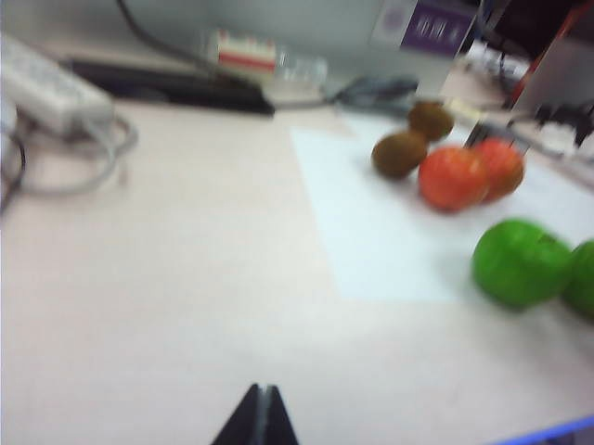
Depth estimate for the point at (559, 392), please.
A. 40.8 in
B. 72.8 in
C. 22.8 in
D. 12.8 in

D

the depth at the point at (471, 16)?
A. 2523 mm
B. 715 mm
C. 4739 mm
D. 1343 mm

B

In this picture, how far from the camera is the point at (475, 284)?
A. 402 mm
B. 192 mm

A

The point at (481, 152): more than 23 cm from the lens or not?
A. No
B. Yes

B

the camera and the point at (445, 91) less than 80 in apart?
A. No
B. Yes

B

